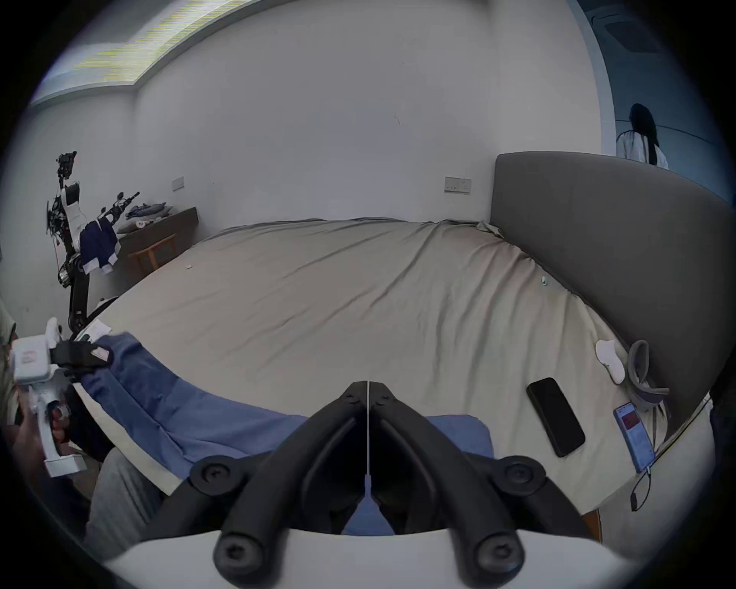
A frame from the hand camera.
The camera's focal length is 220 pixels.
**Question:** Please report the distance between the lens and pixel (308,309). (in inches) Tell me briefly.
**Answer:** Around 20 inches.

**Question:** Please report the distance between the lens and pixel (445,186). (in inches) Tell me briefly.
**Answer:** Around 48 inches.

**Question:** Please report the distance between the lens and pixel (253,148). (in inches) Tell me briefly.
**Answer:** Around 45 inches.

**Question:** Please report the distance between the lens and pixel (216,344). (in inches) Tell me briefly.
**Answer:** Around 16 inches.

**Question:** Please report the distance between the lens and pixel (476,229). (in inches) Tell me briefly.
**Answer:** Around 48 inches.

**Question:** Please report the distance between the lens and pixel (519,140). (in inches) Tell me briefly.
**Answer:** Around 38 inches.

